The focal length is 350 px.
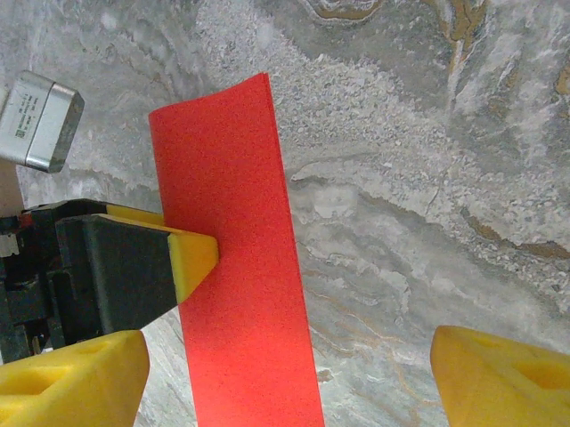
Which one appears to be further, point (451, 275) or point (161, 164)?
point (161, 164)

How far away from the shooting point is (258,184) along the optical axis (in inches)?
7.36

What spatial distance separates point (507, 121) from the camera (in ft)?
0.36

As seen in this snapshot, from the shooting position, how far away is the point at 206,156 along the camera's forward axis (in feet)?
0.68

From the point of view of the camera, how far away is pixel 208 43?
0.680 ft

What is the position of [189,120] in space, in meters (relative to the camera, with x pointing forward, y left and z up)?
(0.216, 0.060, 0.058)

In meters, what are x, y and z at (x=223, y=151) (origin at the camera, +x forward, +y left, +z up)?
(0.199, 0.036, 0.036)

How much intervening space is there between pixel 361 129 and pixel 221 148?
0.09m

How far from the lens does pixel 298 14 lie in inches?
6.30

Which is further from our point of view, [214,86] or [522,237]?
[214,86]

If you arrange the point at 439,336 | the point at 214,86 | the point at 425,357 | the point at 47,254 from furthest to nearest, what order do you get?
the point at 214,86, the point at 47,254, the point at 425,357, the point at 439,336

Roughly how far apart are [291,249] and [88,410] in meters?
0.12

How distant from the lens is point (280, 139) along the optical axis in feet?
0.58

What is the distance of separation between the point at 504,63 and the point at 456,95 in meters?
0.02

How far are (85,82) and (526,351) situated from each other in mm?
409

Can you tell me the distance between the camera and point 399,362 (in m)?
0.15

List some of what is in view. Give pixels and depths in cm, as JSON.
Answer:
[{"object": "paper", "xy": [234, 294], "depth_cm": 20.4}]

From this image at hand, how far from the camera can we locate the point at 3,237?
0.461ft
